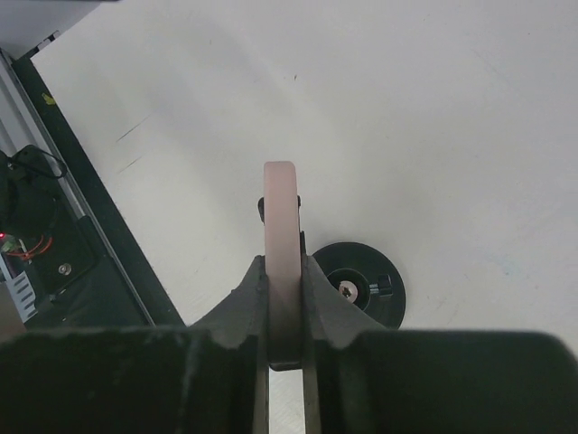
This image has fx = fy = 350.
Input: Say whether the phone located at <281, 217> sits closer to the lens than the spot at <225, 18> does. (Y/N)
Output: Y
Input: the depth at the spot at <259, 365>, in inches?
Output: 3.3 inches
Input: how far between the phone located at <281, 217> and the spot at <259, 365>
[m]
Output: 0.055 metres
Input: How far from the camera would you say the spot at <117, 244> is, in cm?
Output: 42.2 centimetres
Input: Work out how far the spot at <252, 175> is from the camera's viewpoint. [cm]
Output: 40.9 centimetres
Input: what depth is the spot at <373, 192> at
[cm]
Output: 38.2 centimetres
